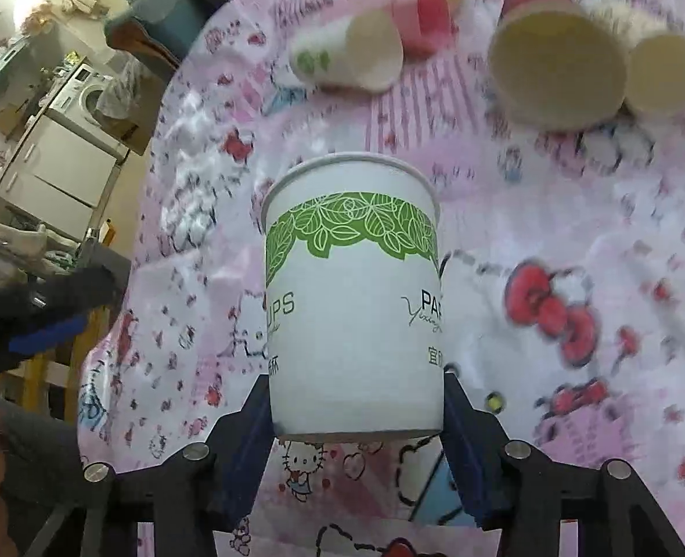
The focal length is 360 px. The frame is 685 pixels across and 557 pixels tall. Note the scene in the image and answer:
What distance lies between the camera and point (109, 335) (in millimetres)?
343

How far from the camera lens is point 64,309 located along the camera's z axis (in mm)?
108

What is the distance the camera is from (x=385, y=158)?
11.2 centimetres

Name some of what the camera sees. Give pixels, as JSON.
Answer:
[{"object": "pale cup", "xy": [661, 74]}, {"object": "green leaf band", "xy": [352, 220]}]

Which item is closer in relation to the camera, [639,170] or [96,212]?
[639,170]

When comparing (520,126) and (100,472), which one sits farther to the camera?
(520,126)

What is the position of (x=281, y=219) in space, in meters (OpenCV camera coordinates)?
(-0.020, -0.019, 0.116)

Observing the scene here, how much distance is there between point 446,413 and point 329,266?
5.6 centimetres

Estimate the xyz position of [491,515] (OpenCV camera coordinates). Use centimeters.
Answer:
(3.2, 5.0, 5.9)

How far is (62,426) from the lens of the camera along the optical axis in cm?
25.8

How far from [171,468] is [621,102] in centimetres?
26.1

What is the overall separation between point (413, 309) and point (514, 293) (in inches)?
3.26

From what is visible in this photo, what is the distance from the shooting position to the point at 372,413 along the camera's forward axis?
9.0 centimetres

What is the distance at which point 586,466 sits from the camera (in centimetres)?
10.7

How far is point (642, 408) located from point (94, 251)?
1648mm

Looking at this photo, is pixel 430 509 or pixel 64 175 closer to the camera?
pixel 430 509

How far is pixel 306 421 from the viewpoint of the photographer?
9.3cm

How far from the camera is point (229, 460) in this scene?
0.075m
